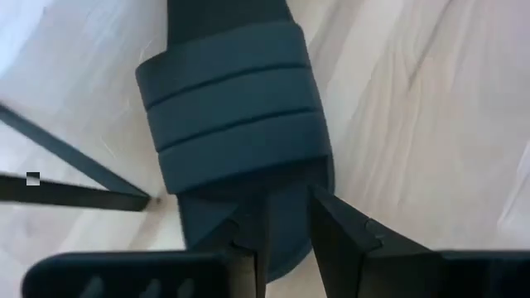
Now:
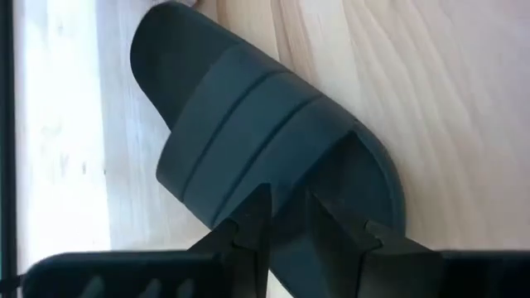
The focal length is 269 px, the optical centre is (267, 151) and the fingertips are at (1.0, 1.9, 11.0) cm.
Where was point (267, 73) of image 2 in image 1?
[299, 64]
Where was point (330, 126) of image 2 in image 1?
[314, 141]
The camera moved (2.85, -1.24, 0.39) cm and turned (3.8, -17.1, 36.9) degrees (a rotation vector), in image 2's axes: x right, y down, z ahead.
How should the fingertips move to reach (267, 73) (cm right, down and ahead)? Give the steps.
In image 1: (299, 64)
Lens distortion: small
Corrected for the turn = (299, 64) rotated by (-3.8, 17.1, -36.9) degrees = (321, 51)
Shift in x = 321 - 267 = 54 px
Pixels from centre = 321 - 267 = 54 px
Depth = (focal length * move right - pixels from centre * move ahead) / shift = (269 * 2.85 - 54 * 0.39) / 54 = (766.65 - 21.06) / 54 = 745.59 / 54 = 13.8 cm
Right of the camera = (x - centre x) * depth / focal length = (267 - 267) * 13.8 / 269 = 0.0 cm
Down from the camera = (y - centre y) * depth / focal length = (73 - 151) * 13.8 / 269 = -4.0 cm
Offset = (right, down, depth) - fingertips = (0.0, -4.0, 13.8) - (1.0, 1.9, 11.0) = (-1.0, -5.9, 2.8) cm
Is that point where the fingertips would close? no
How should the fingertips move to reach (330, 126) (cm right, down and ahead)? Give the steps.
In image 1: (314, 141)
Lens distortion: small
Corrected for the turn = (314, 141) rotated by (-3.8, 17.1, -36.9) degrees = (386, 102)
Shift in x = 386 - 330 = 56 px
Pixels from centre = 386 - 267 = 119 px
Depth = (focal length * move right - pixels from centre * move ahead) / shift = (269 * 2.85 - 119 * 0.39) / 56 = (766.65 - 46.41) / 56 = 720.24 / 56 = 12.9 cm
Right of the camera = (x - centre x) * depth / focal length = (330 - 267) * 12.9 / 269 = 3.0 cm
Down from the camera = (y - centre y) * depth / focal length = (126 - 151) * 12.9 / 269 = -1.2 cm
Offset = (right, down, depth) - fingertips = (3.0, -1.2, 12.9) - (1.0, 1.9, 11.0) = (2.0, -3.1, 1.9) cm
Is that point where the fingertips would close? no
